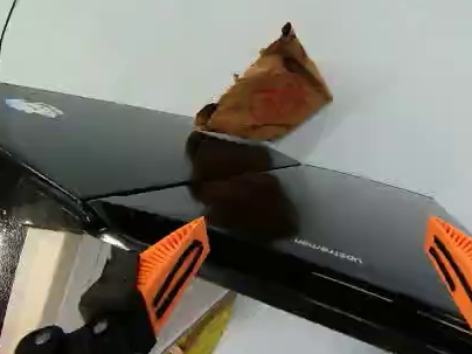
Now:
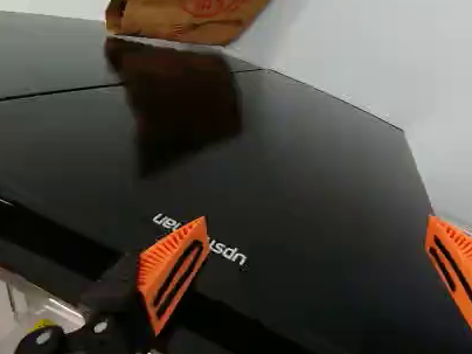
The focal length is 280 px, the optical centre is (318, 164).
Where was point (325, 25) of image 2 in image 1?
[357, 135]
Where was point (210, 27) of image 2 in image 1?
[267, 128]
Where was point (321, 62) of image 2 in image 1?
[351, 163]
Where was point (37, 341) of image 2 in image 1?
on the gripper
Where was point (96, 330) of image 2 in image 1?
on the gripper
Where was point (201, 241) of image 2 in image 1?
on the gripper
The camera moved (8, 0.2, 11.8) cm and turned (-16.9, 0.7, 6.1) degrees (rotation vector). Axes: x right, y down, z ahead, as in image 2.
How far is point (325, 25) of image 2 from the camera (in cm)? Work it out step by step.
Match in image 1: (357, 135)
Lens distortion: small
With the camera's turn undone = (357, 135) rotated by (16.9, -0.7, -6.1) degrees = (348, 42)
Parallax in x = 348 − 325 = 23 px
Pixels from centre = 348 − 318 = 30 px
Depth = (focal length × move right − pixels from centre × move ahead) / parallax = (280 × 8 − 30 × 11.8) / 23 = (2240 − 354) / 23 = 1886 / 23 = 82.0 cm
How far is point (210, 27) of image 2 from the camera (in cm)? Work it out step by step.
Match in image 1: (267, 128)
Lens distortion: small
With the camera's turn undone = (267, 128) rotated by (16.9, -0.7, -6.1) degrees = (250, 45)
Parallax in x = 250 − 210 = 40 px
Pixels from centre = 250 − 318 = -68 px
Depth = (focal length × move right − pixels from centre × move ahead) / parallax = (280 × 8 − (-68) × 11.8) / 40 = (2240 − (-802.4)) / 40 = 3042.4 / 40 = 76.1 cm
